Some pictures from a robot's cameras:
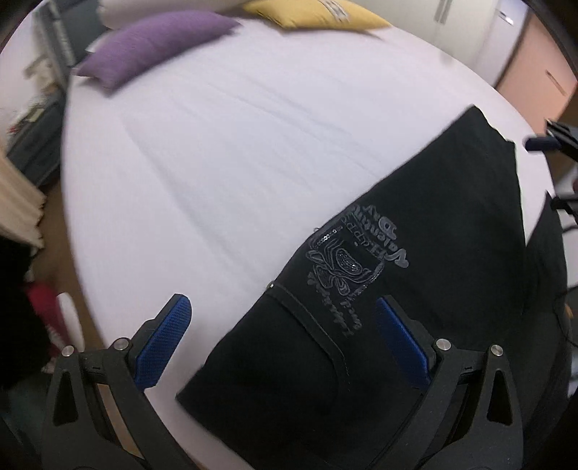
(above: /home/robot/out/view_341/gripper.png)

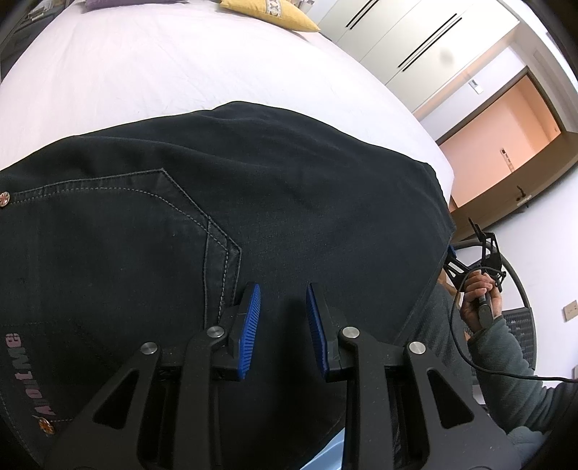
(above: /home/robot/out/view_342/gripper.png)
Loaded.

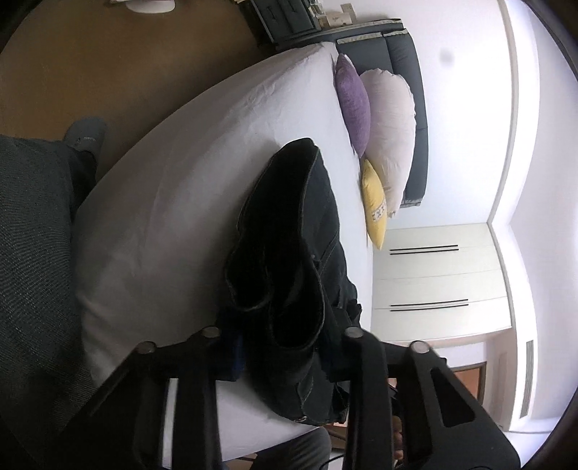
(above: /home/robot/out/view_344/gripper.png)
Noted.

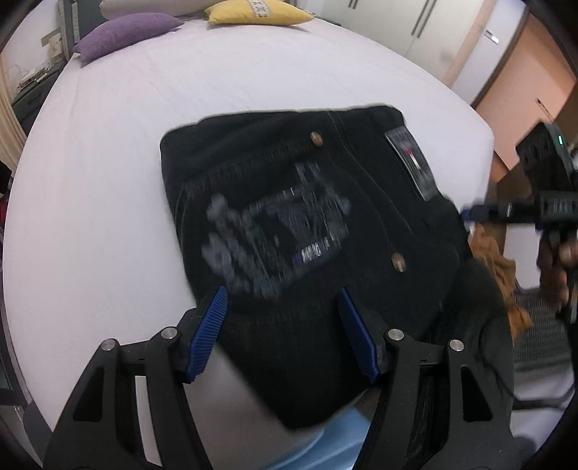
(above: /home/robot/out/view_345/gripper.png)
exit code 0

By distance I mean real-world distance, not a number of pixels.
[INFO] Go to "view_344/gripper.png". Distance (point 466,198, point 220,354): 3187 millimetres.
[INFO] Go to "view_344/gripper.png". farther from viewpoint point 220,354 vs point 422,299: Point 422,299.
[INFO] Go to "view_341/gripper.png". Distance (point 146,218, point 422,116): 432 millimetres.
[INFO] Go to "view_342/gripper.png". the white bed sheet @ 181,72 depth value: 221 millimetres.
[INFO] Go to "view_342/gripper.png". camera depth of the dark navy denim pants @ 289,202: 152 millimetres.
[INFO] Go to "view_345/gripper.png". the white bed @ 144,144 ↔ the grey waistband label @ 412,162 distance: 277 millimetres.
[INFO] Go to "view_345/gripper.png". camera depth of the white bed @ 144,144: 203 millimetres.
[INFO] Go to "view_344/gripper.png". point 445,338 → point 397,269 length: 1360 millimetres.
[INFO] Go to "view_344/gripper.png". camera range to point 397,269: 2935 millimetres.
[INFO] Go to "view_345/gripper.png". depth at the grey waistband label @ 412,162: 172 millimetres.
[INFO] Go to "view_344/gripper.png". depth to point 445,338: 2371 millimetres.
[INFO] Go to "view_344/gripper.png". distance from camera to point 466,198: 2126 millimetres.
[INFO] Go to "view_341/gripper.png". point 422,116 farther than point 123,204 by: 96 millimetres.
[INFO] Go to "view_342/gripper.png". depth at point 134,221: 103 millimetres.
